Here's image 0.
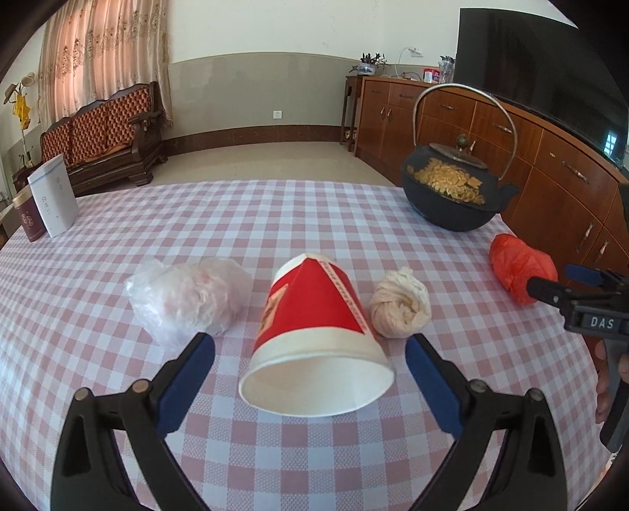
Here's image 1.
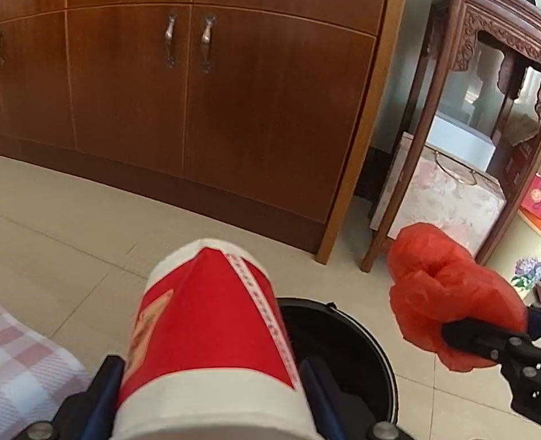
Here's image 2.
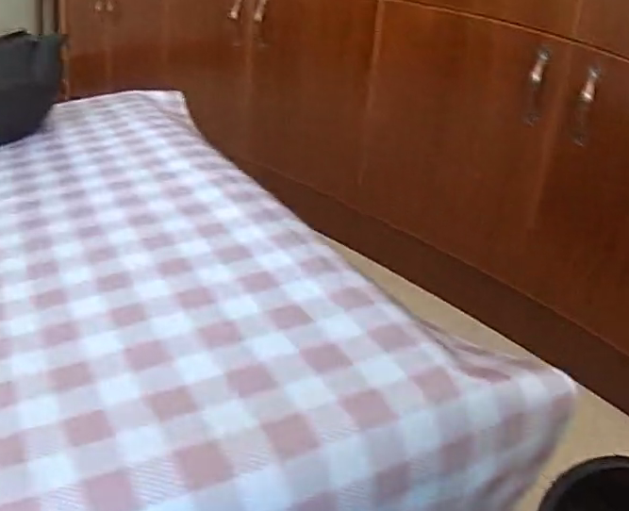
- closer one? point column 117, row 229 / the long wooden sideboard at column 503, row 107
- point column 117, row 229
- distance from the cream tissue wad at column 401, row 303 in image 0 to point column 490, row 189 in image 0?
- 201 millimeters
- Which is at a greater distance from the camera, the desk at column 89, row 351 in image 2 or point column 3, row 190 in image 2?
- point column 3, row 190 in image 2
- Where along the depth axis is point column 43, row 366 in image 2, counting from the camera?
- 192 millimeters
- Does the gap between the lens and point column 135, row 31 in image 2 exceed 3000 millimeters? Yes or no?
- no
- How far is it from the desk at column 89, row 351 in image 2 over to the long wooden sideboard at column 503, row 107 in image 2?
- 855 millimeters
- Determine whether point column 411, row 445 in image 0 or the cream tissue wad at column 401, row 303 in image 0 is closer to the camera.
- point column 411, row 445 in image 0
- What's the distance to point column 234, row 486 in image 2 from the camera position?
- 155 millimeters
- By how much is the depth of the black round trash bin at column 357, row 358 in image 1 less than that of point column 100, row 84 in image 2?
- 1489 millimeters
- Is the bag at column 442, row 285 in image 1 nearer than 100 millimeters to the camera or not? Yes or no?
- no
